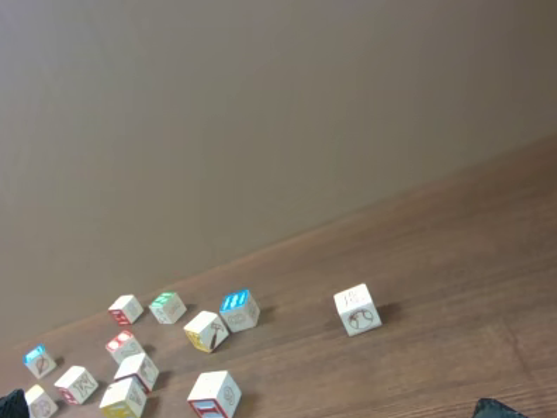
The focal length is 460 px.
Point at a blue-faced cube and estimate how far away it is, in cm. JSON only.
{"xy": [239, 308], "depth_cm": 47.3}
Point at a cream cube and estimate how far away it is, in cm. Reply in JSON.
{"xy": [214, 400], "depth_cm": 36.5}
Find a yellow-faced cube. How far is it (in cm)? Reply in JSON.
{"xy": [123, 401], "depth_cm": 42.3}
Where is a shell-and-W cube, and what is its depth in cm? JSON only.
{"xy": [166, 307], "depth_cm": 56.9}
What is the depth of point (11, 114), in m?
0.605
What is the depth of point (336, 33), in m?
0.523
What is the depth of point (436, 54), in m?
0.521
